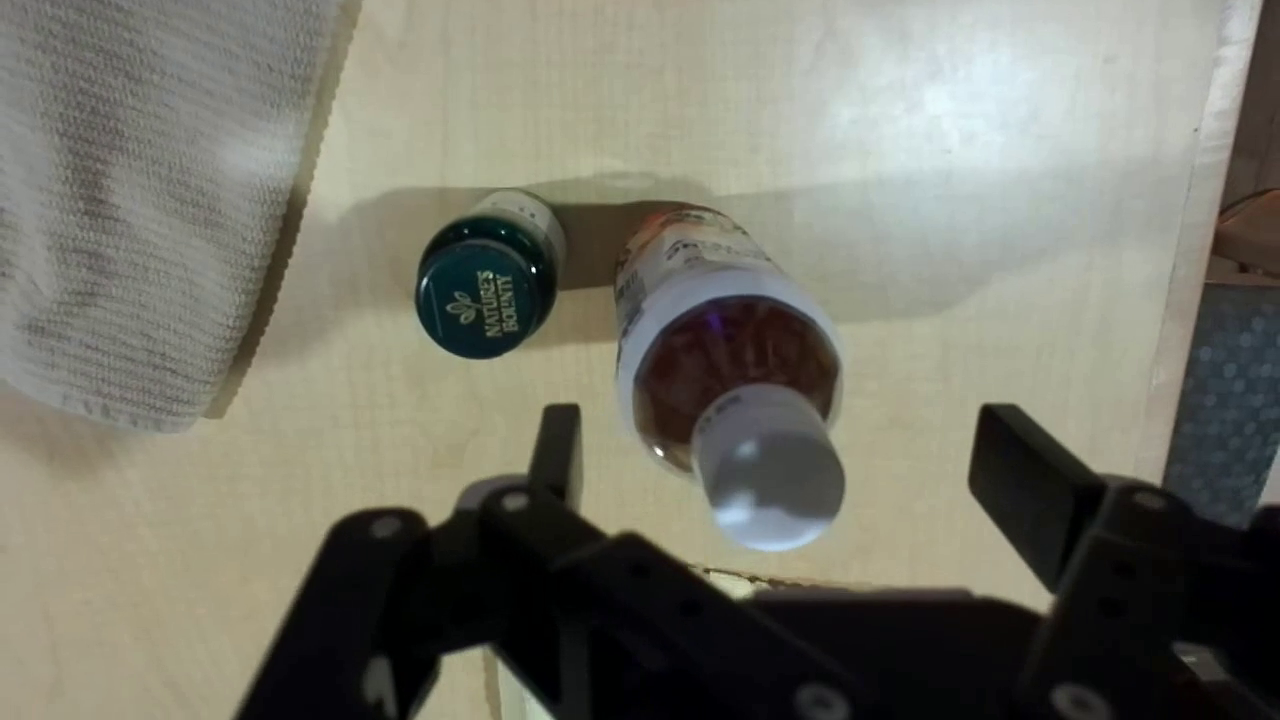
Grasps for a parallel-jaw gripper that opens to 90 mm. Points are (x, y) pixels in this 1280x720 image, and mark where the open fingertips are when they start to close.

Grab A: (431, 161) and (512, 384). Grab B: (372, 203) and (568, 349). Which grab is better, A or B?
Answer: A

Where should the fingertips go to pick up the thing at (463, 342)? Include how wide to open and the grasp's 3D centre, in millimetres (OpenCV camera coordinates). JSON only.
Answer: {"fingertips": [[460, 177], [519, 363]], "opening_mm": 71, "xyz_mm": [-56, -32, 267]}

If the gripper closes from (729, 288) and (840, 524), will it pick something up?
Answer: Yes

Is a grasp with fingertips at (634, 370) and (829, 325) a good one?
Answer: No

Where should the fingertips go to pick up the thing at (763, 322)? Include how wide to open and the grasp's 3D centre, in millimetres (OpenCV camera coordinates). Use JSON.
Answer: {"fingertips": [[607, 369], [900, 451]], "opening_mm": 79, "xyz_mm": [28, 12, 183]}

